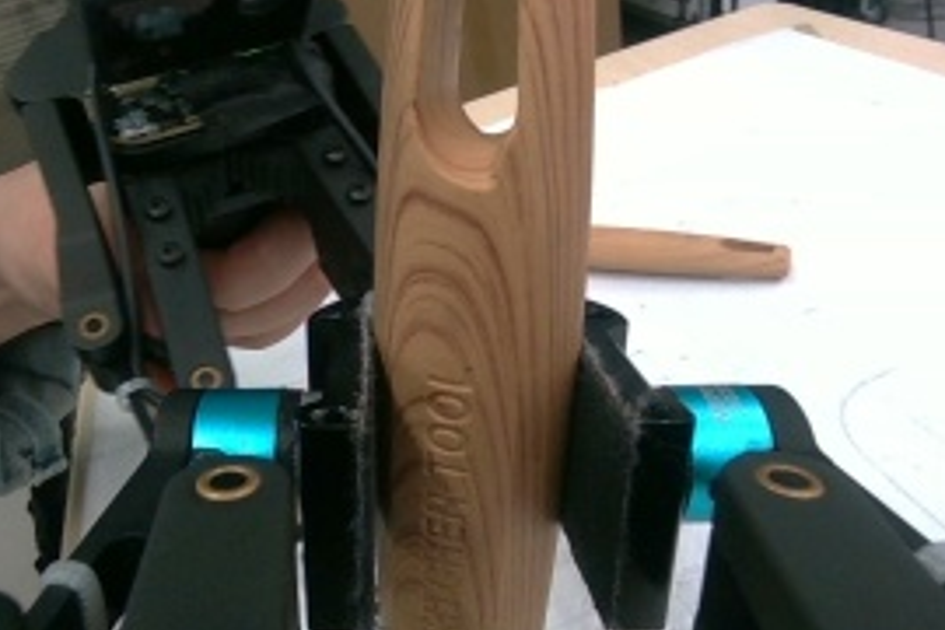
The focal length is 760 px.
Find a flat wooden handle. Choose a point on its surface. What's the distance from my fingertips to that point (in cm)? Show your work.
Where the fingertips would meet: pixel (442, 375), depth: about 11.2 cm
Flat wooden handle: pixel (481, 264), depth: about 8.1 cm
Forward = object depth - fingertip depth = 8.1 - 11.2 = -3.1 cm
Right of the fingertips: about 0.2 cm
Down from the fingertips: about -1.4 cm
Total distance = sqrt(forward^2 + right^2 + down^2) = sqrt((-3.1)^2 + 0.2^2 + (-1.4)^2) = 3.4 cm
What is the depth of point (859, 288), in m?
0.31
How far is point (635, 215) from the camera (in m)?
0.40
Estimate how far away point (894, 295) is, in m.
0.30
